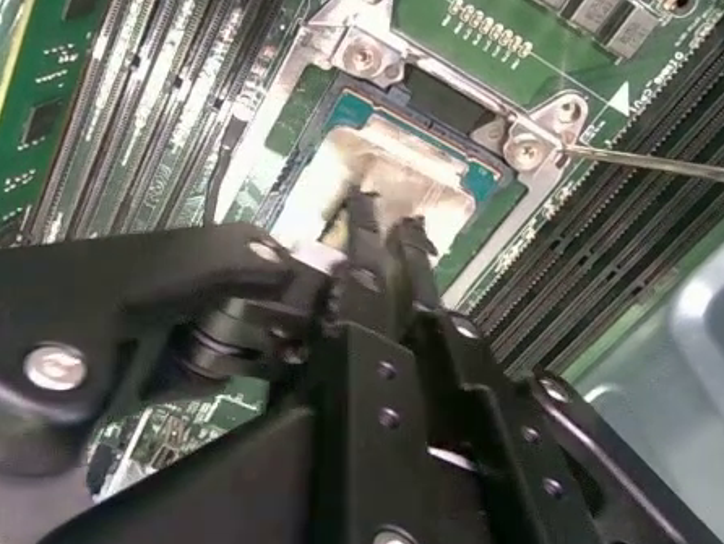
Q1. Seen from the camera, which is farther off, the spot at pixel (x=568, y=151) or the spot at pixel (x=221, y=283)?
A1. spot at pixel (x=568, y=151)

Q2. the camera and the spot at pixel (x=177, y=314) more than 21 cm apart? Write 1 for yes and 0 for no.
A2. 0

Q3. Work out how far the spot at pixel (x=96, y=272) is from the camera's viewpoint. (in centimeters)
A3. 8.4

Q4. Could you estimate how far the spot at pixel (x=357, y=197) is from the camera in centimeters?
A4. 15.6

Q5. What is the distance between the camera and the spot at pixel (x=434, y=244) in centimeters?
A5. 17.0

Q6. What's the distance to the spot at pixel (x=486, y=187) from the camera position in centimeters?
A6. 16.4

